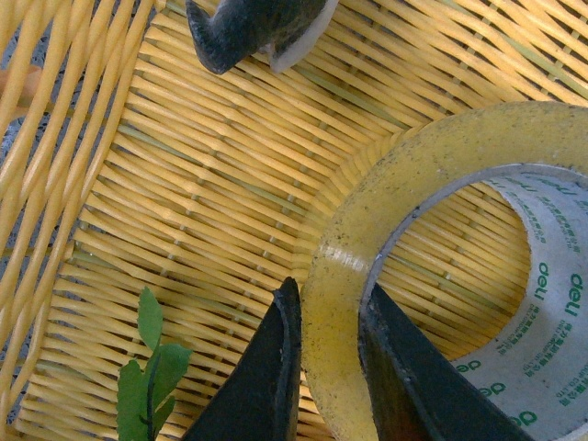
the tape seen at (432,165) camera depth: 85 mm.
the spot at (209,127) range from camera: 126 mm.
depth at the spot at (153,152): 126 mm.
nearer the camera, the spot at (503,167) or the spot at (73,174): The spot at (503,167).
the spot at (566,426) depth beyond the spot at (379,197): 22 mm.
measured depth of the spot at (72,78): 102 mm.
